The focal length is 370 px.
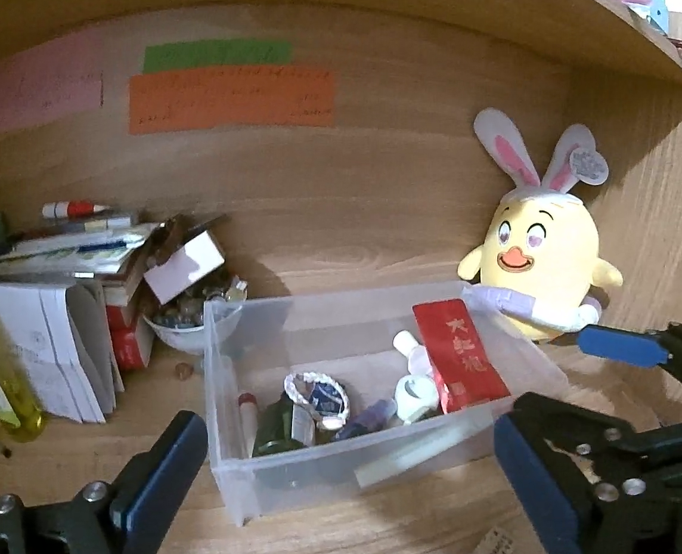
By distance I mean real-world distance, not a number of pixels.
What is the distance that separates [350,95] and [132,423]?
14.70 inches

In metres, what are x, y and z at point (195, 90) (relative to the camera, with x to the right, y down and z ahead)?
(-0.141, -0.184, 0.304)

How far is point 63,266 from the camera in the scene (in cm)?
22.0

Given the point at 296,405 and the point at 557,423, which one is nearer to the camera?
the point at 557,423

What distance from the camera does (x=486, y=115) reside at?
0.376m

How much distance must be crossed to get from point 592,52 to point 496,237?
0.852 feet

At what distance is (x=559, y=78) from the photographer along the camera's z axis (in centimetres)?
37.7

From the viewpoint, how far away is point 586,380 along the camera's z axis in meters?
0.340

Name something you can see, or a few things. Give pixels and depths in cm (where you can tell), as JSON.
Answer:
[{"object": "red tea packet", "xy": [459, 359], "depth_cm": 29.6}, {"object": "clear plastic bin", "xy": [231, 422]}, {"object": "dark green bottle", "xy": [279, 432], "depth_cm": 21.0}, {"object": "eraser", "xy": [491, 553], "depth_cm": 17.7}]

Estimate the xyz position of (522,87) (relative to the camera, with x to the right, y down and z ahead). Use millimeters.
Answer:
(224, -246, 378)

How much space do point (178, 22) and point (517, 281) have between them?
0.435m

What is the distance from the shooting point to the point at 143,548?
0.057 metres

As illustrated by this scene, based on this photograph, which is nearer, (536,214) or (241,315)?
(241,315)

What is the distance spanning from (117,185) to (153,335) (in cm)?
16.1

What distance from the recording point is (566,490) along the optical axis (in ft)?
0.196

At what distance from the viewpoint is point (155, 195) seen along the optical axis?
33.9 cm

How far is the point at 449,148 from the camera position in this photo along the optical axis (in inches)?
15.79

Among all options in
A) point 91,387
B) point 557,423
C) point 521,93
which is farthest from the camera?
point 521,93
